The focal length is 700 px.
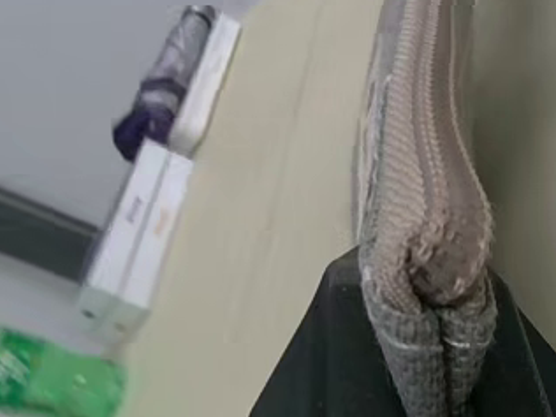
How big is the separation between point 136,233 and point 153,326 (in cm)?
9.8

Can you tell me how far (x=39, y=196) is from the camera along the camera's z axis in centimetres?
93.2

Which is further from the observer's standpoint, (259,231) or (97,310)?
(97,310)

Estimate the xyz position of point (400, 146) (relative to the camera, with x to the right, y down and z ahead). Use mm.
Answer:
(13, -7, 73)

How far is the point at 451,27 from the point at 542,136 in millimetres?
94

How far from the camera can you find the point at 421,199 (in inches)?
2.59

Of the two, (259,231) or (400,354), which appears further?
(259,231)

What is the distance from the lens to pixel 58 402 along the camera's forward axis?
494 millimetres

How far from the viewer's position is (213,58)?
729 mm

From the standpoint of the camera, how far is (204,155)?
633mm

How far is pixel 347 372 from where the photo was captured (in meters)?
0.065

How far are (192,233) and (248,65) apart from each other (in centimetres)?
18.5

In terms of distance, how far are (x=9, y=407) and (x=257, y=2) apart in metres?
0.497

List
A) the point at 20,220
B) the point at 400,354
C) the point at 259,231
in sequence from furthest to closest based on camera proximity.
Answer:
the point at 20,220 → the point at 259,231 → the point at 400,354

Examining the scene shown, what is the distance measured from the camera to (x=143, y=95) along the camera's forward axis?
0.690 metres

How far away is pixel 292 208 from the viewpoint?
342 mm

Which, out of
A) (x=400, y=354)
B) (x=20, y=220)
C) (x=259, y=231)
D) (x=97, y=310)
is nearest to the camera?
(x=400, y=354)

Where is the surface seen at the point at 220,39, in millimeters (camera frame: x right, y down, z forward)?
(-60, -181, 750)

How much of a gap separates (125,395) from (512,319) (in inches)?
18.49

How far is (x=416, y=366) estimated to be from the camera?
0.204 ft

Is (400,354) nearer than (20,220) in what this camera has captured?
Yes

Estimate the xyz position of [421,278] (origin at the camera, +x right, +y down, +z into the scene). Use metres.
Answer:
(0.013, 0.007, 0.064)
